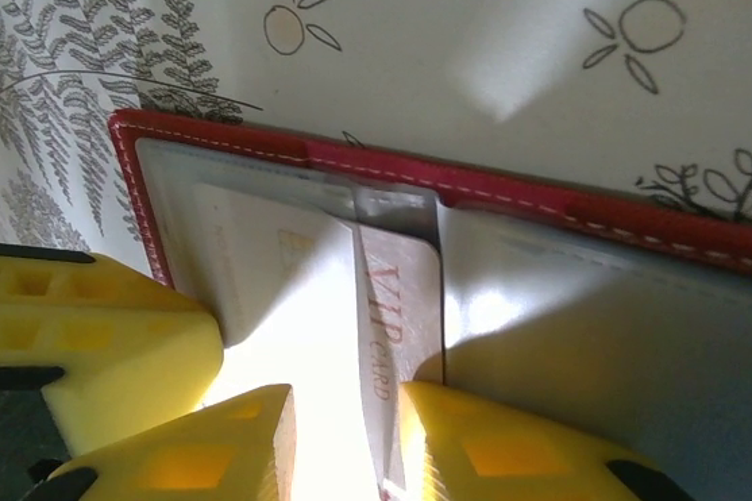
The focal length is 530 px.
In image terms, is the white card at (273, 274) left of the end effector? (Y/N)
Y
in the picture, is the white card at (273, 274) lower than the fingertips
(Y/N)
N
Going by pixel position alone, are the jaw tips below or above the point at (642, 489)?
Above
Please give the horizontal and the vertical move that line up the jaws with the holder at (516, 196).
Right by 0.8 in, then up by 1.7 in
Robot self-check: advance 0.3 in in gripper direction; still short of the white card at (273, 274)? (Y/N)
Y
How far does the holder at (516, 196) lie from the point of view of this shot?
About 2.7 in
